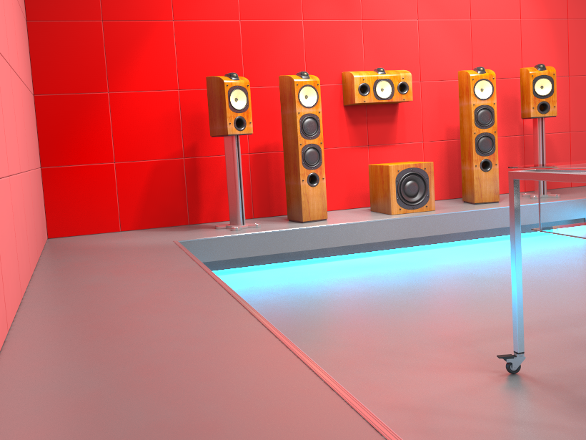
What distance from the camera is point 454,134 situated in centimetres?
538

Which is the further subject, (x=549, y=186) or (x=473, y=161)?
(x=549, y=186)

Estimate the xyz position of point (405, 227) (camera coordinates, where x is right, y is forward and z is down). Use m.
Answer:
(0.78, 4.42, 0.05)

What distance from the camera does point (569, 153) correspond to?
5.77 metres

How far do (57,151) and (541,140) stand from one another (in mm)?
3683

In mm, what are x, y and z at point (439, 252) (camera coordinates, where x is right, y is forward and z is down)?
(1008, 4401, 221)

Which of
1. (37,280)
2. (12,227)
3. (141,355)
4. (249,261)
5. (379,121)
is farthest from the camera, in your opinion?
(379,121)

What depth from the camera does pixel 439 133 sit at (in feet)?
17.5

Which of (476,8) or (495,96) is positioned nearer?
(495,96)

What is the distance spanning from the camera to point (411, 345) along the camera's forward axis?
249 centimetres

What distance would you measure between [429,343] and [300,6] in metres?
3.21

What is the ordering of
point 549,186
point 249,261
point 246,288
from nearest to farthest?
point 246,288 < point 249,261 < point 549,186

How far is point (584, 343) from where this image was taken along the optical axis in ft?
7.86

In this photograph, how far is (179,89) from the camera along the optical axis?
4.62 metres

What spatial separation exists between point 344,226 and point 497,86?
2.20 meters

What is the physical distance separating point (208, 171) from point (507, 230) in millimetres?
2340

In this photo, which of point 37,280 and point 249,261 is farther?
point 249,261

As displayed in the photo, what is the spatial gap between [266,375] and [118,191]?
3277 mm

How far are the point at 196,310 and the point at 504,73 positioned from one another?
4228 millimetres

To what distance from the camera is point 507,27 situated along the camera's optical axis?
5.44 meters

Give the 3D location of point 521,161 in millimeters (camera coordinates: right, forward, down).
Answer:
(2014, 5619, -518)

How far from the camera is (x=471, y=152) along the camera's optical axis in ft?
16.1

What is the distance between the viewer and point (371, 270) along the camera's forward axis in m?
3.94
